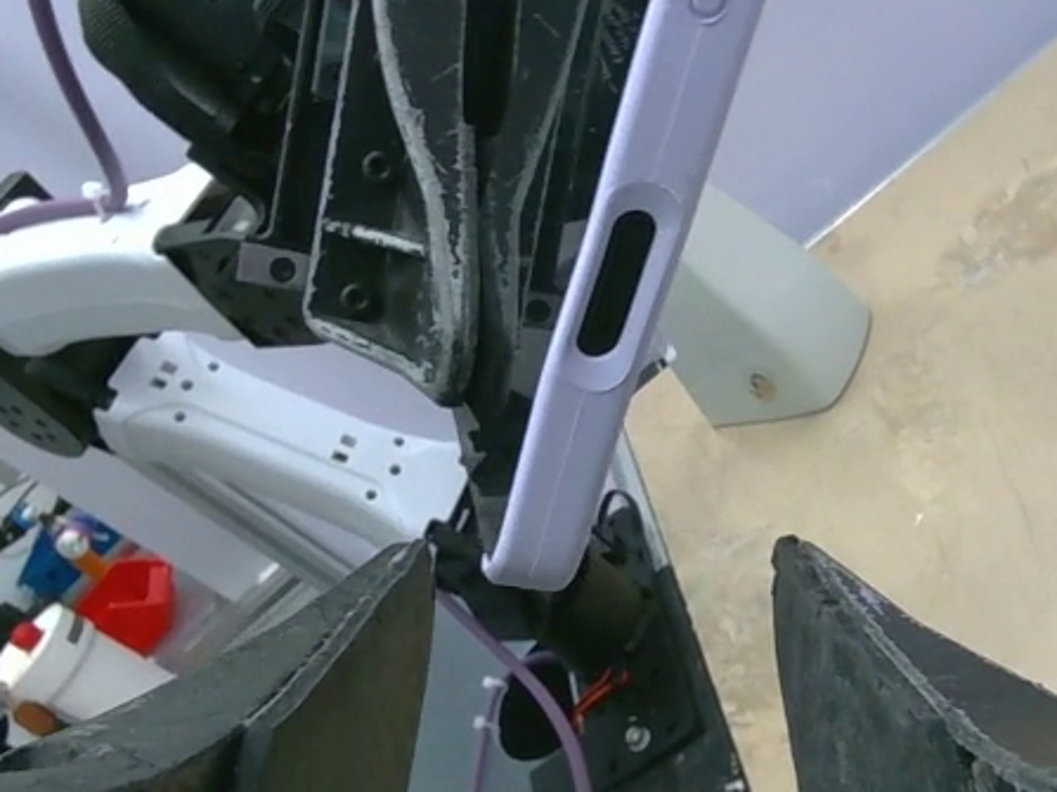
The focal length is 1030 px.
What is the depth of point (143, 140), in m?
0.776
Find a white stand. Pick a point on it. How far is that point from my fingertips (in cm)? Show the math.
Where the fingertips would meet: pixel (592, 616), depth ≈ 14.8 cm
White stand: pixel (764, 315), depth ≈ 61.0 cm
Ahead = object depth − fingertip depth = 61.0 − 14.8 = 46.2 cm
Right of the fingertips ≈ 9.6 cm
Down from the fingertips ≈ -9.7 cm
Total distance = √(ahead² + right² + down²) = √(46.2² + 9.6² + (-9.7)²) = 48.2 cm
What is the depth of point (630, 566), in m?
0.657
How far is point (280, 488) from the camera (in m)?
0.547
